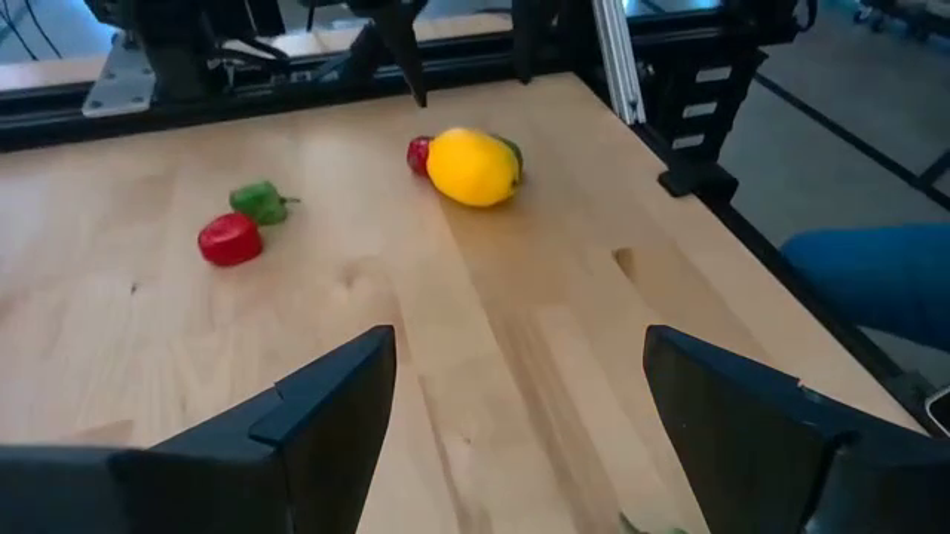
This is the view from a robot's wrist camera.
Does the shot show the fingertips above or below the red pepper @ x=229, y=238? below
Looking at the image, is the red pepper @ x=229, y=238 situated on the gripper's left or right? left
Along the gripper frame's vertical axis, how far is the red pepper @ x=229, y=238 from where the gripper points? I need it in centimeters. 2.6 centimeters down
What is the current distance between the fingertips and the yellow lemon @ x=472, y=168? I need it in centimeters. 22.8 centimeters
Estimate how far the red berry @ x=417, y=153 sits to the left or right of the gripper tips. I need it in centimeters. 5.7 centimeters left
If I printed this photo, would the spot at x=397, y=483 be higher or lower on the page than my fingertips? lower
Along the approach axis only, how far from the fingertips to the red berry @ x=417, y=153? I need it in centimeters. 27.3 centimeters
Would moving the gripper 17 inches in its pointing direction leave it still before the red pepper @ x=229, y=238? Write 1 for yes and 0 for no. 0
